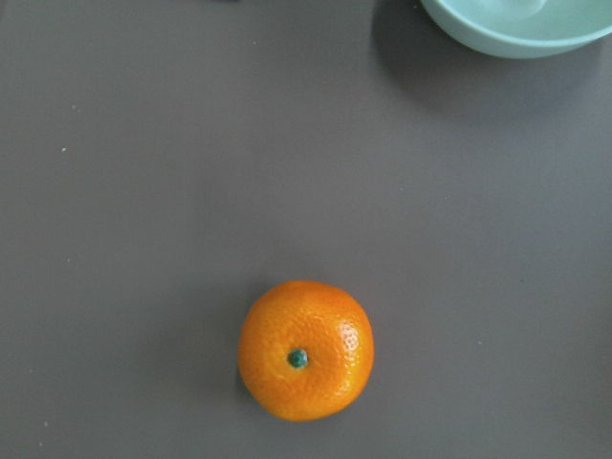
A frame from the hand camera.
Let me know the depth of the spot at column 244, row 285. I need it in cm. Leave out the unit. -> 27.2
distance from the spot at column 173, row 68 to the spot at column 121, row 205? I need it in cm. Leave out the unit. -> 9.4
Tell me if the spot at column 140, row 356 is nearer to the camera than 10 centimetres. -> no
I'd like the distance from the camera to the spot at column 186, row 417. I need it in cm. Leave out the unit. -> 27.0
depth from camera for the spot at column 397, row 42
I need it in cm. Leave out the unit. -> 27.2
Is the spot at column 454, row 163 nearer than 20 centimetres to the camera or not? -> no
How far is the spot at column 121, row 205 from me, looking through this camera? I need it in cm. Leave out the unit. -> 28.1
